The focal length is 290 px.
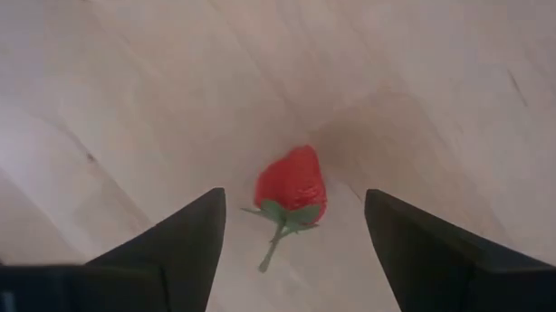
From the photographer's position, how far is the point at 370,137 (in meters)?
0.134

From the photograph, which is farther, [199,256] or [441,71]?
[441,71]

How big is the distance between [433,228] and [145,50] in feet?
0.438

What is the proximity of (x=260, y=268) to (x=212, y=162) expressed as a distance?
61mm

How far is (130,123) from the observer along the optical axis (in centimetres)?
14.0

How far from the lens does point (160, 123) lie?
140 millimetres

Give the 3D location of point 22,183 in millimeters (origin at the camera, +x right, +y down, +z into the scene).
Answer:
(-136, 14, 152)

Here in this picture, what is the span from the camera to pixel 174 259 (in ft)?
0.195

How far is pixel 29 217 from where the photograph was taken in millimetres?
157

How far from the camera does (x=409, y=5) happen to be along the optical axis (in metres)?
0.120

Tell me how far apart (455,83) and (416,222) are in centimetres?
8.1

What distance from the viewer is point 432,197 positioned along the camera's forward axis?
0.139m

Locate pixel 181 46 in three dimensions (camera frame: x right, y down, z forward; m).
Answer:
(-0.044, -0.049, 0.131)

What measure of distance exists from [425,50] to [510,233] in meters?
0.097

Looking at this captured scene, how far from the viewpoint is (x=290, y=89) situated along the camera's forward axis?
132 mm

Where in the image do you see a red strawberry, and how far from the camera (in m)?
[292,187], 0.114 m

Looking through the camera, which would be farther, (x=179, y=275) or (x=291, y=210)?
(x=291, y=210)
